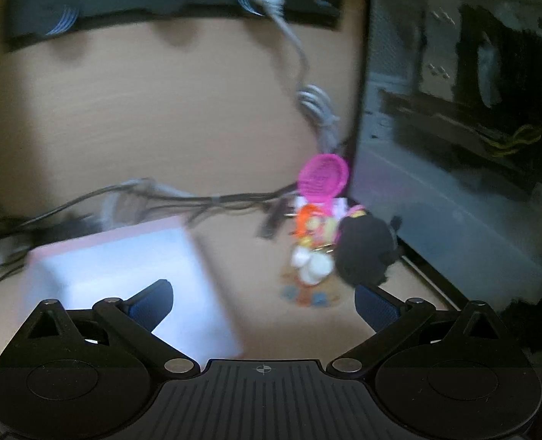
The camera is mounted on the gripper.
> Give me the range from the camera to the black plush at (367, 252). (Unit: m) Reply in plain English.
From the lens, the black plush at (367, 252) is about 0.303m away.
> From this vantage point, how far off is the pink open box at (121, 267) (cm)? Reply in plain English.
In camera coordinates, the pink open box at (121, 267) has a depth of 31.4cm.
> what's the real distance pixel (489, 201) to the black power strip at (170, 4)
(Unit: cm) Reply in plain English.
The Euclidean distance from pixel (489, 201) to the black power strip at (170, 4) measures 44.4cm.
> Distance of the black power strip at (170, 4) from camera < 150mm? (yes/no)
No
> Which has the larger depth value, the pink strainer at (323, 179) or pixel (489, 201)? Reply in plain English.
Of the pink strainer at (323, 179) and pixel (489, 201), the more distant from the viewpoint is the pink strainer at (323, 179).
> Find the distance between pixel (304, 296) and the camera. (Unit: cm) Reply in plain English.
Looking through the camera, pixel (304, 296) is about 30.8cm away.
